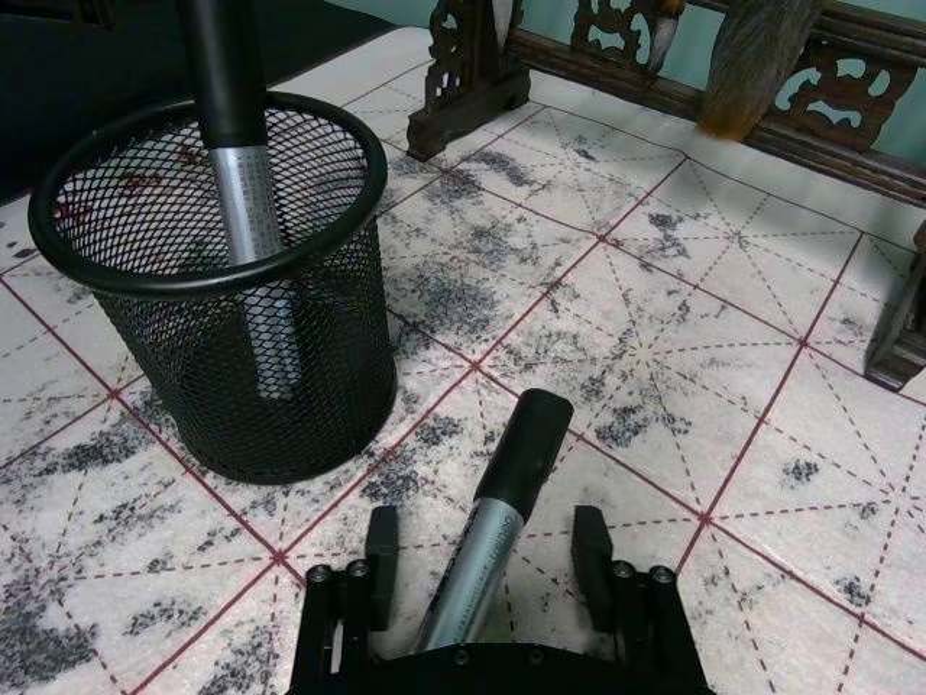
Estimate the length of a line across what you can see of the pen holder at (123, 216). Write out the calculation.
Physical span ≈ 8.3 cm
Edges: (136, 359), (385, 173)
Span in pixels = √((385 - 136)² + (359 - 173)²) = 311 px
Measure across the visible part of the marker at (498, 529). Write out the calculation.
Physical span ≈ 1.6 cm
Edges: (469, 516), (517, 537)
Span in pixels = √((517 - 469)² + (537 - 516)²) = 52 px
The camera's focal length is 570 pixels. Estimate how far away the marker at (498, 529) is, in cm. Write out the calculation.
Depth = focal length · physical span / span in pixels = 570 · 1.6 / 52 = 17.5 cm
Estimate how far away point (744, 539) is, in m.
0.186
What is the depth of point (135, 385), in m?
0.220
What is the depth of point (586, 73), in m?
0.281
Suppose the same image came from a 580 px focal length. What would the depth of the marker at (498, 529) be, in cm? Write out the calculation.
Depth = focal length · physical span / span in pixels = 580 · 1.6 / 52 = 17.8 cm
